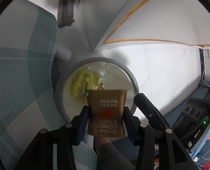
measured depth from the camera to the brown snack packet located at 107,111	10.7 centimetres.
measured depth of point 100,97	11.0 centimetres.
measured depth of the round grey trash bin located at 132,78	25.9 centimetres.
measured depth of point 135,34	29.6 centimetres.
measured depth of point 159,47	47.9 centimetres.
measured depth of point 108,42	38.2 centimetres.
